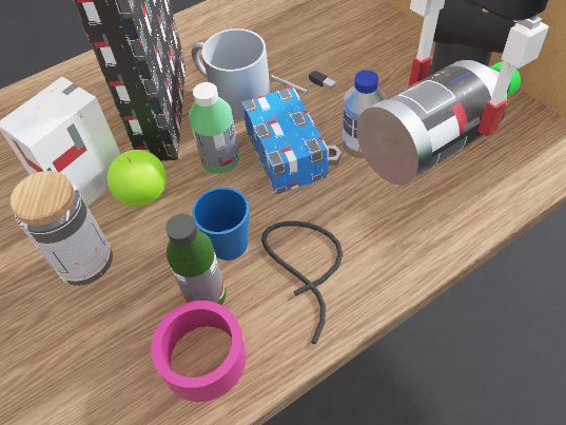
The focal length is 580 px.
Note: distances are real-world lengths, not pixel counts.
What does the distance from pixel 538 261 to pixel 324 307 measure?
932 millimetres

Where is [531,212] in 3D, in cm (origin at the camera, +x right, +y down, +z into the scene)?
(32.6, 0.0, 75.4)

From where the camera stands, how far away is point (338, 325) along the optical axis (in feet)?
2.246

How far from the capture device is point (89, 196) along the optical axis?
794mm

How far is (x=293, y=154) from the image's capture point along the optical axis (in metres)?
0.754

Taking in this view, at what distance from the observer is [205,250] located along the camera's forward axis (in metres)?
0.614

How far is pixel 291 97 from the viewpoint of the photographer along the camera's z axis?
0.813m

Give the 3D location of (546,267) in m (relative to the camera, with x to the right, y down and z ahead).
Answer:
(0.643, 0.134, 1.411)

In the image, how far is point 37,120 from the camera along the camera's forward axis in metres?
0.694

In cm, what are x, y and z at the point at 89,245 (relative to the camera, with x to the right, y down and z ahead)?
(-22.4, 3.7, 68.3)

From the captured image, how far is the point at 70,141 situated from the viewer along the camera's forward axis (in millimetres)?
715

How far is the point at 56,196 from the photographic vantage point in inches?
24.59

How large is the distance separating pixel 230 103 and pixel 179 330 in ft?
1.132

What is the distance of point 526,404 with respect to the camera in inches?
48.71
